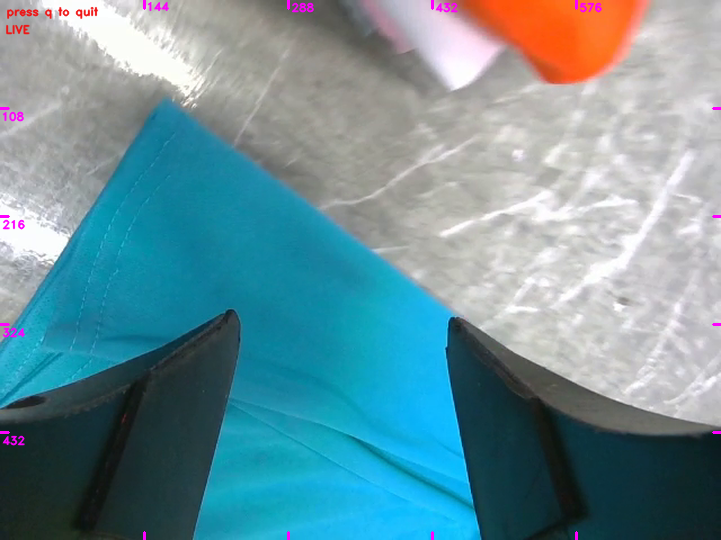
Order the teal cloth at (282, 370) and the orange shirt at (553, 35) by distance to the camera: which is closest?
the orange shirt

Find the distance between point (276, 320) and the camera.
0.221m

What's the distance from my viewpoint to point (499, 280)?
0.283m

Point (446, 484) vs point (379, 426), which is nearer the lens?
point (379, 426)

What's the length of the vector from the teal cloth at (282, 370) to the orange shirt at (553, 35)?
0.188m

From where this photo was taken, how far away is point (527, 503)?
0.078m

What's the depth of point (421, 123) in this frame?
0.223m

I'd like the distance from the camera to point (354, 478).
0.282m

